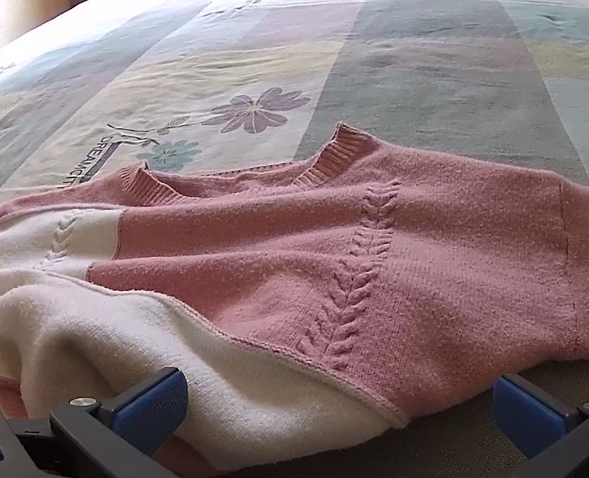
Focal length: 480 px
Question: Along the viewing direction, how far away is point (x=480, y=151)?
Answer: Approximately 0.367 meters.

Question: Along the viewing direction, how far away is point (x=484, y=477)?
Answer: Approximately 0.183 meters.

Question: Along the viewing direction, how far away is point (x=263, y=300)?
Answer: Approximately 0.225 meters.

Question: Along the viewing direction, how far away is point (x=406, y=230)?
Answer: Approximately 0.287 meters.

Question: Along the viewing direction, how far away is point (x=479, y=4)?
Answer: Approximately 0.710 meters.

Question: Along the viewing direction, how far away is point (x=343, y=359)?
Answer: Approximately 0.182 meters.

